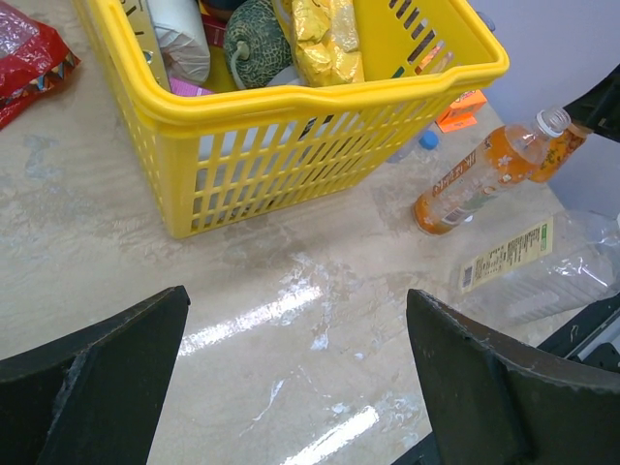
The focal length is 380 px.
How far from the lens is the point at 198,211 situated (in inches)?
13.67

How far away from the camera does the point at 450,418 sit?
10.3 centimetres

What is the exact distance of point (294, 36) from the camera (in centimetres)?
34.1

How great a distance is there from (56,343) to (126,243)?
321mm

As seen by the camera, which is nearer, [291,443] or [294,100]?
[294,100]

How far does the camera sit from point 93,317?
344 mm

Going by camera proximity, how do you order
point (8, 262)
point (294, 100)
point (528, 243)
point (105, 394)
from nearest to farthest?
point (105, 394), point (294, 100), point (8, 262), point (528, 243)

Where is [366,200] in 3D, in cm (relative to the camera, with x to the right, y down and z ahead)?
(7.0, -4.9, 52.5)

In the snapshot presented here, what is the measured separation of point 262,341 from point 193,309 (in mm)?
77

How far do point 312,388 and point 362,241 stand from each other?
0.193m

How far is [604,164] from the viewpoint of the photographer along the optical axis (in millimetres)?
664

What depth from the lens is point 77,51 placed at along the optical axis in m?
0.461

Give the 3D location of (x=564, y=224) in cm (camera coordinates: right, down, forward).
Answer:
(25.1, -1.1, 37.9)

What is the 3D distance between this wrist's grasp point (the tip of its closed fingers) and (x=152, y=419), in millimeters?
63

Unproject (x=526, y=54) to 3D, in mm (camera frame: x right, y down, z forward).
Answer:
(405, -349, 720)

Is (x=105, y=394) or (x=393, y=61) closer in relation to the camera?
(x=105, y=394)

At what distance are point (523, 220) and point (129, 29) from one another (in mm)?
628

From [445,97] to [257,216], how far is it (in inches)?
9.48

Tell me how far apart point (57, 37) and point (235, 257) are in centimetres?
31.4

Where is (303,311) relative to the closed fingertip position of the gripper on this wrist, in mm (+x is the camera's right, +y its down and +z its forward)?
(-6, 60, 272)

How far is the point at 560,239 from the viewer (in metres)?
0.369

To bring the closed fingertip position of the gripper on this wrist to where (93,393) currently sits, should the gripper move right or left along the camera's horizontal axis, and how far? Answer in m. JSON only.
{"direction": "left", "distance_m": 0.043}

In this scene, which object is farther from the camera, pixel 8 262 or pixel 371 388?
pixel 371 388

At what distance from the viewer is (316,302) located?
43.1cm

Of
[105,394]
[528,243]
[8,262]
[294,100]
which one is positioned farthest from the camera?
[528,243]

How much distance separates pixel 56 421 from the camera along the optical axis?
2.87 inches

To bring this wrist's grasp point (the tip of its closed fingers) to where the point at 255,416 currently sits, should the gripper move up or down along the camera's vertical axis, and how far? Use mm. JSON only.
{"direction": "down", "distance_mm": 147}
